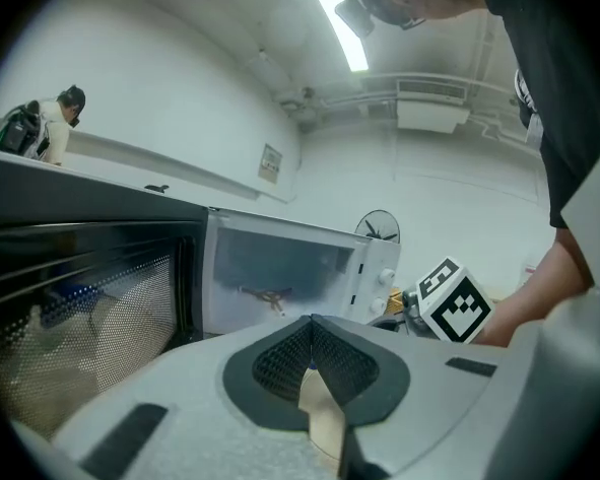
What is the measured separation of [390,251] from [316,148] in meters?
2.92

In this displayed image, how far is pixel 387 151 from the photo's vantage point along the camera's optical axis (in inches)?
80.03

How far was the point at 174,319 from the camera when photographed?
6.30 inches

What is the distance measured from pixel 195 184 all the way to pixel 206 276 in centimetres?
182.5

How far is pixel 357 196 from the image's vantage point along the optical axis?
2272mm

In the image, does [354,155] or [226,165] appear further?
[354,155]

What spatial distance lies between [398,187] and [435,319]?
2449 mm

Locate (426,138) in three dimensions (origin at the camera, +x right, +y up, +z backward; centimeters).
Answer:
(196.4, 159.4, -169.9)

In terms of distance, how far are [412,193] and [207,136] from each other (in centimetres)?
276.3

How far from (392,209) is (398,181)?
45.5cm

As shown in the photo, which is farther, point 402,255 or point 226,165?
point 402,255

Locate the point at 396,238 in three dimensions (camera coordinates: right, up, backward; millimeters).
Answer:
(1306, 14, -1871)

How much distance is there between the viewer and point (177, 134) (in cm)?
113.0

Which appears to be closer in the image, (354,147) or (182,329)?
(182,329)

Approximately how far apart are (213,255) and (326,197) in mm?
2474

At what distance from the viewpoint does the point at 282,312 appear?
33.5cm

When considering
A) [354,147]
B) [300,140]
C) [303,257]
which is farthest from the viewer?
[300,140]

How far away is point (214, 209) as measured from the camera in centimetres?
22.4

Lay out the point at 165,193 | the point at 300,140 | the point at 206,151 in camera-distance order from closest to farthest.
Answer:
1. the point at 165,193
2. the point at 206,151
3. the point at 300,140

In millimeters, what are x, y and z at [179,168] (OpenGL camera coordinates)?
(-1308, 765, -1334)

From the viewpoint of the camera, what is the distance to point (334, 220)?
2444mm

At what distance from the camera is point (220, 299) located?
1.100 feet

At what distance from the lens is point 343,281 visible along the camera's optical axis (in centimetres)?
35.1
